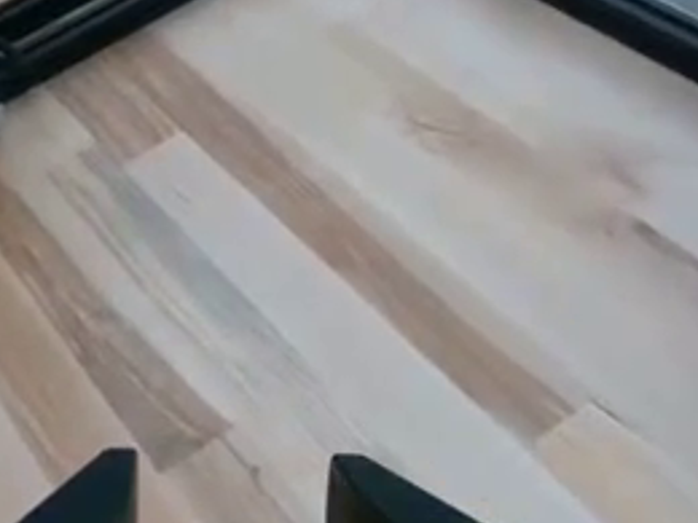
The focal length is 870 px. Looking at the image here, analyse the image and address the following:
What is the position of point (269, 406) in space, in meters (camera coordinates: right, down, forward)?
(-0.037, 0.067, 0.404)

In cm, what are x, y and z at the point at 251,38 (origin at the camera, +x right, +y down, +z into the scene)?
(-6.6, -14.5, 58.2)

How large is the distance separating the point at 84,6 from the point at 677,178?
383 millimetres

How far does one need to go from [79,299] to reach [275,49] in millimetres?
221

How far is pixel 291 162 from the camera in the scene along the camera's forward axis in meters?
0.507

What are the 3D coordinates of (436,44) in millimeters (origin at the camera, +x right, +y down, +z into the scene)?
(49, -131, 569)

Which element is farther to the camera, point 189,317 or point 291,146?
point 291,146

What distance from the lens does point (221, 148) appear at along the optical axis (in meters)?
0.518

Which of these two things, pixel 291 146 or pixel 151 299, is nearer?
pixel 151 299

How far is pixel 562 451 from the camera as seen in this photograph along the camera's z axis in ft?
1.281

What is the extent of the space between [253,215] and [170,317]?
0.079 meters

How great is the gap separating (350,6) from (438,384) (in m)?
0.294

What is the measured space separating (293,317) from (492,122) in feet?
0.561

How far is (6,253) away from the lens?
46.8 centimetres

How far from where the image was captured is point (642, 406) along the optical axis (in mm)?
404

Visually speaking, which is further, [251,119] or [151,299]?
[251,119]

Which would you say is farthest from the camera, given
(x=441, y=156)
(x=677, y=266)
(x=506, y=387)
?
(x=441, y=156)

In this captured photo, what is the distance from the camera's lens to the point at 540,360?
420mm

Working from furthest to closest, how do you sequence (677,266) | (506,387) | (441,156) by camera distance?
(441,156)
(677,266)
(506,387)

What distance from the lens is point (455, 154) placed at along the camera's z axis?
50.7 centimetres

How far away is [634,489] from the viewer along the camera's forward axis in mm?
379

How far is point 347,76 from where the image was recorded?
0.553 metres

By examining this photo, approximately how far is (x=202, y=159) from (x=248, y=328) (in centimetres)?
12.7
